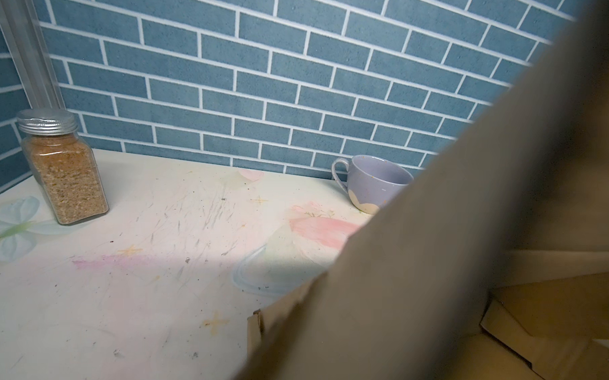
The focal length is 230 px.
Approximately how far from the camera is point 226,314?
0.218 metres

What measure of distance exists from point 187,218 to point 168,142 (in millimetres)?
244

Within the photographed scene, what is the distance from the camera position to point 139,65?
416mm

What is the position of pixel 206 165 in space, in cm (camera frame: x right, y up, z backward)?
(-20.4, 4.4, -46.6)

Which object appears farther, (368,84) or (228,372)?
(368,84)

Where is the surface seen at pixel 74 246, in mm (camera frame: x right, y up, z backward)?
(-262, -60, -244)

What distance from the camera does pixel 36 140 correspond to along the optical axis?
0.742 ft

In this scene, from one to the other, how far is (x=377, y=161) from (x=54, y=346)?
0.510 m

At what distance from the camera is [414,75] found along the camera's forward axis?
1.638 feet

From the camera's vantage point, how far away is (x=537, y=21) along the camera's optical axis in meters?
0.491

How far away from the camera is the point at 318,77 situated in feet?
1.548

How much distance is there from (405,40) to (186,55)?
41.4cm

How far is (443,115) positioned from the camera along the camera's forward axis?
552 mm

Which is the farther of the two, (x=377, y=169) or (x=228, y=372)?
(x=377, y=169)

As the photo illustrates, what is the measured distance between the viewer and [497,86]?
0.540 meters

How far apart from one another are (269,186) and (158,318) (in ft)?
0.933

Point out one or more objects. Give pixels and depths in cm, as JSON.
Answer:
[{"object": "spice jar", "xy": [62, 168], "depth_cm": 24.0}]

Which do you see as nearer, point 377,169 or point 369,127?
point 377,169
